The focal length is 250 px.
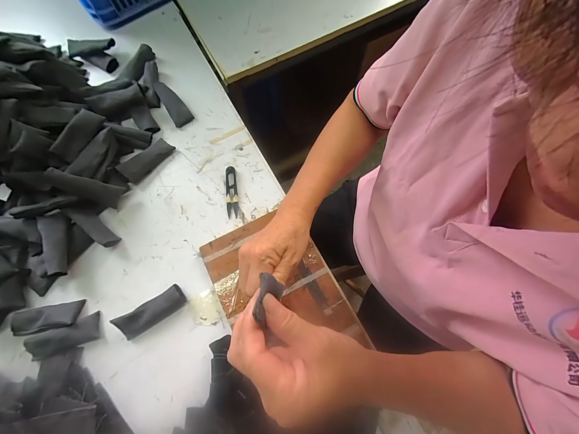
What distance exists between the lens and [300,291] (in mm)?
403

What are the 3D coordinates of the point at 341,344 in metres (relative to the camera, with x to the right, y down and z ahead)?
(0.036, 0.088, 0.173)

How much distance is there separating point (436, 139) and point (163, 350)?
0.473 meters

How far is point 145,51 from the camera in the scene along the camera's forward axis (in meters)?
0.554

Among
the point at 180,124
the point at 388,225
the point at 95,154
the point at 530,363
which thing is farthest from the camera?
the point at 180,124

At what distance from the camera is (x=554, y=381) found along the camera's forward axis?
0.195 metres

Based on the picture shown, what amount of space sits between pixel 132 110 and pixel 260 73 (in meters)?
0.296

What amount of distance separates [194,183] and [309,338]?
0.397 meters

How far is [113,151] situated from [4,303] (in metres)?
0.297

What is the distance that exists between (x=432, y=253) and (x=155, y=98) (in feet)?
1.935

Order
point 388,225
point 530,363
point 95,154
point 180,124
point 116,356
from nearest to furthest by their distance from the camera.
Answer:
point 530,363 < point 388,225 < point 116,356 < point 95,154 < point 180,124

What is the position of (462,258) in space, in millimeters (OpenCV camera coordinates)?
(172, 41, 247)

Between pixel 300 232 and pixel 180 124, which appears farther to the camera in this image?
pixel 180 124

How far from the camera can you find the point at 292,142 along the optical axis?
48.66 inches

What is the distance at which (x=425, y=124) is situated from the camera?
0.247 m

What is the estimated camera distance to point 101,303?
1.366 feet

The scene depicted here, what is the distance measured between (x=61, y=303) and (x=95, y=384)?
0.480 feet

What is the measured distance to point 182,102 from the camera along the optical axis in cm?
52.6

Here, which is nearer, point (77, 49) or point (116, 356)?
point (116, 356)

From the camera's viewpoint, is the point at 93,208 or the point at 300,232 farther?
the point at 93,208

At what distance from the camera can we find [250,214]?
0.459 metres

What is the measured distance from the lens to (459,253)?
249mm

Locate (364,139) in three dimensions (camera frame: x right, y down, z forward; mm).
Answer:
(104, -108, 346)
